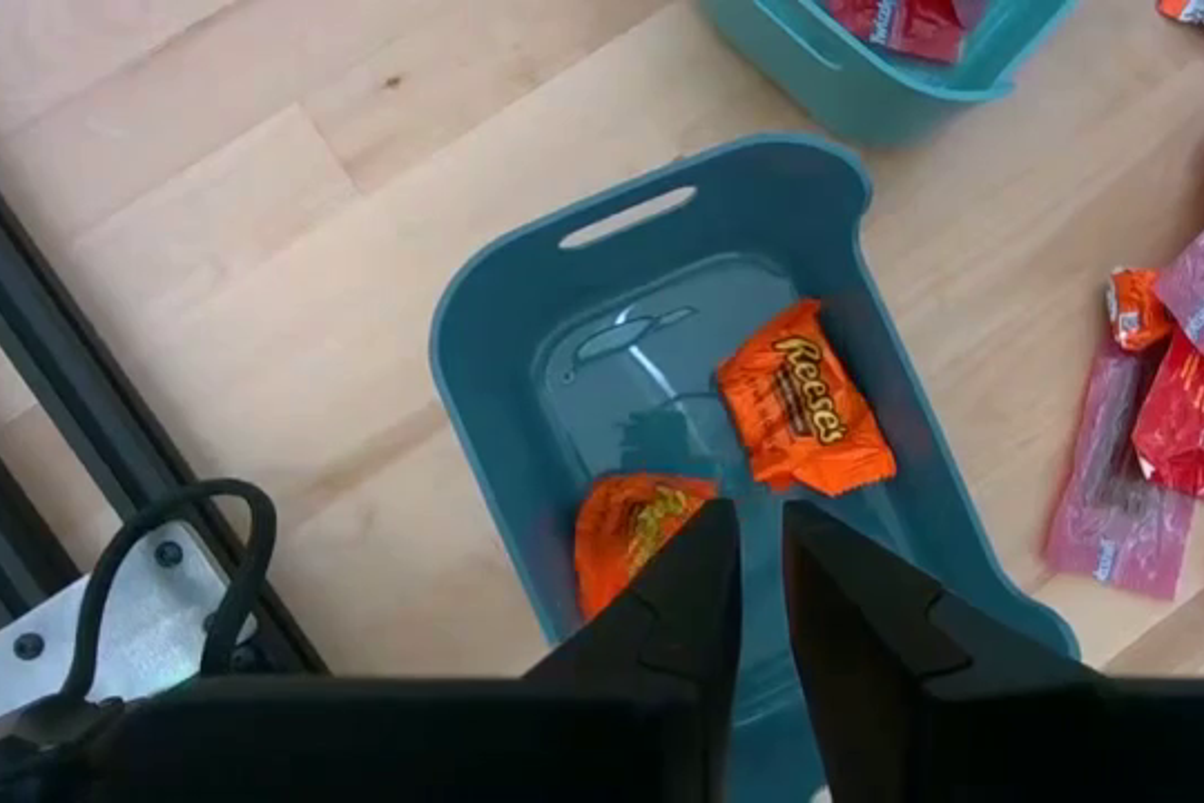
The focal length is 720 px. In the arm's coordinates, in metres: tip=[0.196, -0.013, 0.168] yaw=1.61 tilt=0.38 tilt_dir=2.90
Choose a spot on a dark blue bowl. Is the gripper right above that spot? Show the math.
Dark blue bowl: at (487, 335)
Spot straight below the gripper: (666, 465)
Offset right in the picture ~ -0.062 m
Offset up in the picture ~ 0.046 m
Picture right, in the arm's axes = (cos(yaw), sin(yaw)) = (cos(1.61), sin(1.61)) = (-0.039, 0.999)
Picture up, in the arm's axes = (-sin(yaw), cos(yaw)) = (-0.999, -0.039)
Move = offset right * picture right + offset up * picture up = -0.062 * (-0.039, 0.999) + 0.046 * (-0.999, -0.039) = (-0.044, -0.064) m
Goal = tip + move = (0.196, -0.013) + (-0.044, -0.064) = (0.152, -0.077) m
Length of the move = sqrt((-0.044)**2 + (-0.064)**2) = 0.078 m
Lined up (within 0.02 m)? 0.078 >= 0.02, so no
